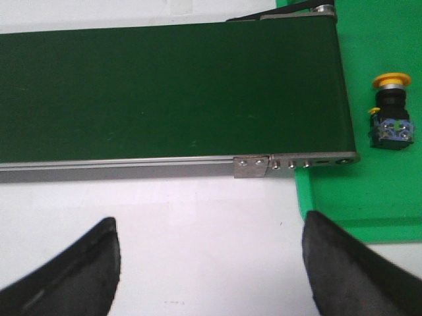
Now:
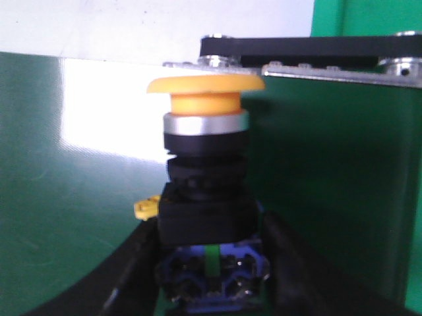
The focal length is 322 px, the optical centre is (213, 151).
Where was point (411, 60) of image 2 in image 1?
out of view
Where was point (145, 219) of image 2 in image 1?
on the gripper
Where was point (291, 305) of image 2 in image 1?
on the gripper
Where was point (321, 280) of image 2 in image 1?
on the gripper
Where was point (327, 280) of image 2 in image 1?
on the gripper
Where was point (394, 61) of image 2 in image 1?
out of view
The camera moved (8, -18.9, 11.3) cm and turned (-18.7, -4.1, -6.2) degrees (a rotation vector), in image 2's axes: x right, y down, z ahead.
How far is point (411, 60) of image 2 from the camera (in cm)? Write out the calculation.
Same point in image 1: out of view, so can't triangulate
Depth by eye ≈ 11.2 cm
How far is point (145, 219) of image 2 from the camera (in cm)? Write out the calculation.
Same point in image 1: it moves with the camera, so can't triangulate
Depth by eye ≈ 10.9 cm
